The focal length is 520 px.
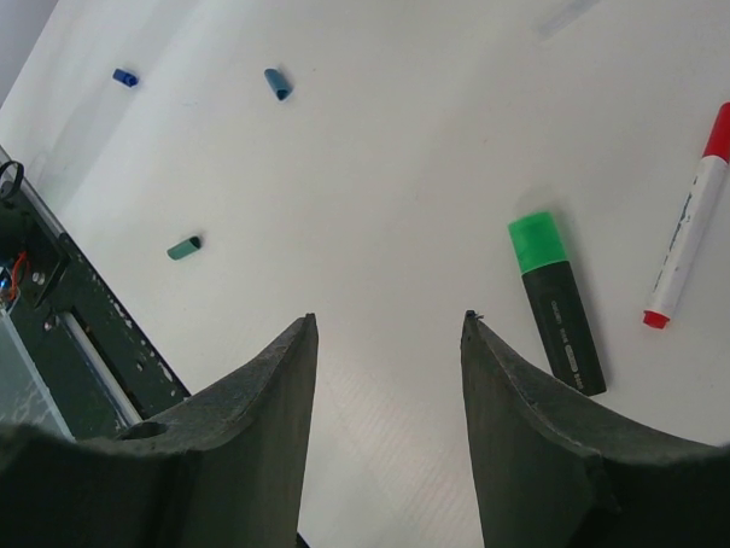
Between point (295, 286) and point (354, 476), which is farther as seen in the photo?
point (295, 286)

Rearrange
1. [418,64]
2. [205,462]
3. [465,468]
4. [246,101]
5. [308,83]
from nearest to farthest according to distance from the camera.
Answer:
[205,462] < [465,468] < [418,64] < [308,83] < [246,101]

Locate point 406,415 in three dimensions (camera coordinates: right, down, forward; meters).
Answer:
(0.026, 0.089, 0.328)

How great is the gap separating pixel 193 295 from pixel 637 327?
1.139 ft

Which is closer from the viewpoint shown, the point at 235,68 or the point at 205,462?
the point at 205,462

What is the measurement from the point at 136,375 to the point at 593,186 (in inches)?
15.90

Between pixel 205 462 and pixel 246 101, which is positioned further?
pixel 246 101

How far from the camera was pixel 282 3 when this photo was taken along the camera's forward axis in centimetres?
47.3

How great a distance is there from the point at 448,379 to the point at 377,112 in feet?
0.666

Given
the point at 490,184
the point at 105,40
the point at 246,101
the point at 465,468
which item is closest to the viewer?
the point at 465,468

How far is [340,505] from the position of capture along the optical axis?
340 mm

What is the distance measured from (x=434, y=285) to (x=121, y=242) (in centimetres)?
34.9

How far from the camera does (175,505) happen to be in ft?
0.175

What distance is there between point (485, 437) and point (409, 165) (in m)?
0.279

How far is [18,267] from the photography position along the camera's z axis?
598 millimetres

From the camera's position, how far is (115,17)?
634 mm

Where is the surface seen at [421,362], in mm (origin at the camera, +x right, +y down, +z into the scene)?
(36, 56, 329)

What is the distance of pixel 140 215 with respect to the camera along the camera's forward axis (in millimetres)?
521

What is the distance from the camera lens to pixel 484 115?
341 millimetres

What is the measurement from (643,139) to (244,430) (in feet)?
0.943

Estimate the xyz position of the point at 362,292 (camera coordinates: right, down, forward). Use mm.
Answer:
(-1, 13, 364)

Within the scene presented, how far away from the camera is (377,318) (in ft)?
1.159

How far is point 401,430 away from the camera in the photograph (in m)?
0.328
